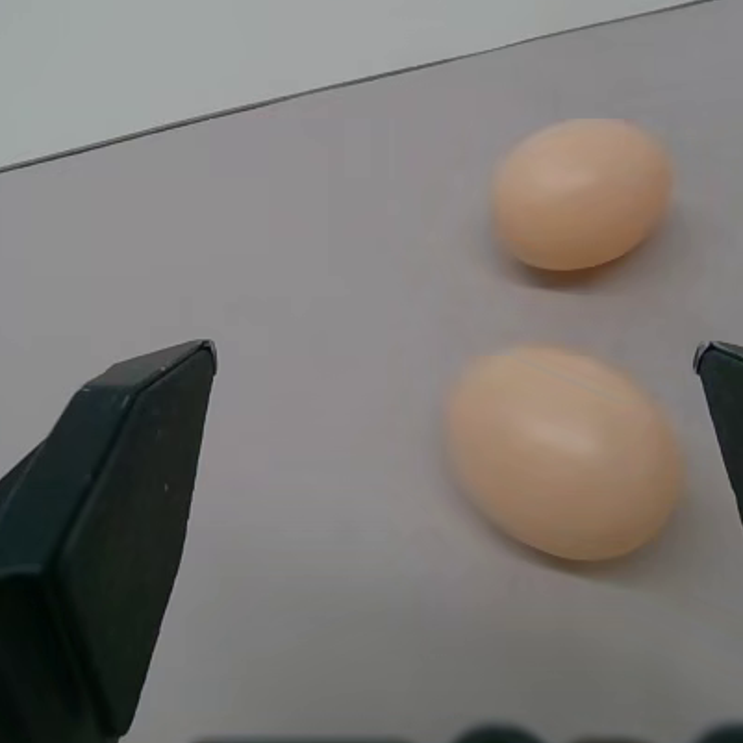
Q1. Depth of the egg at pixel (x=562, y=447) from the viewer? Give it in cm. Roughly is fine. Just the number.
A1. 13

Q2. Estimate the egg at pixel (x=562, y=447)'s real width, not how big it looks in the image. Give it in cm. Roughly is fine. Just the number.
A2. 5

